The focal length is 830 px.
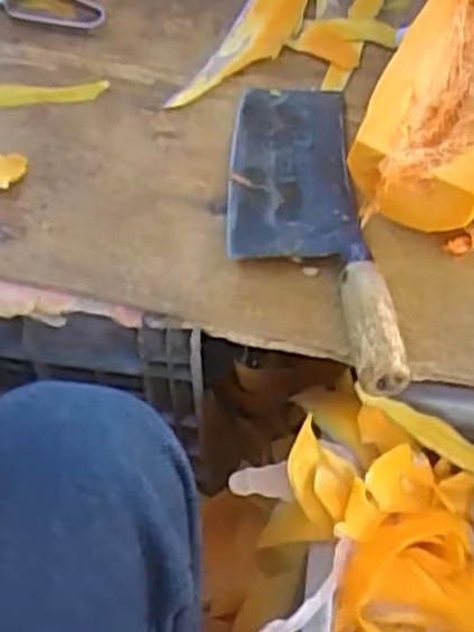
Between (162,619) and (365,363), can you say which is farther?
(365,363)

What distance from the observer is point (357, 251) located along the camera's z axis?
1.622 feet

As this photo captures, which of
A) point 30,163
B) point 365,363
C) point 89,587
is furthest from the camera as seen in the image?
point 30,163

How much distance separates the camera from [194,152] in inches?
22.29

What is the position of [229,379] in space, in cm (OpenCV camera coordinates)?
(-0.7, 6.1, 82.8)

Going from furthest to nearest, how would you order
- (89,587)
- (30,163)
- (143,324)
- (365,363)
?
(30,163)
(143,324)
(365,363)
(89,587)

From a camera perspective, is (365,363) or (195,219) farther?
(195,219)

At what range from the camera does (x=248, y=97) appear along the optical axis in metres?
0.59

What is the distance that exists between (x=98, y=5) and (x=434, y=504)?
442mm

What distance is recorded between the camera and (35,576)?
1.083ft

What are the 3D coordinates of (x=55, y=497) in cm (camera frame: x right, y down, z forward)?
(-7.1, 7.1, 34.0)

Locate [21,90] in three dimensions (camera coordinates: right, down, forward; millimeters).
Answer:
(-154, -162, 595)

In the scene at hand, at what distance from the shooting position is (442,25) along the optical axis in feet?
1.79

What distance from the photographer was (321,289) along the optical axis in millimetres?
504

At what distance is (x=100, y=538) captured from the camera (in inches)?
13.38

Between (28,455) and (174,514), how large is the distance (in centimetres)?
6.7

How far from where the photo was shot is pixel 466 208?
47.4 cm

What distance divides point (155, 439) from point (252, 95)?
1.008 feet

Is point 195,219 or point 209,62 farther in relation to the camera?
point 209,62

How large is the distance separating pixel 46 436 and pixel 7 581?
0.183ft

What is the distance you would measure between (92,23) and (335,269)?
11.18 inches

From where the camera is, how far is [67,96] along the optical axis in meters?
0.59

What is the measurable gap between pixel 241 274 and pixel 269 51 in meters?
0.20
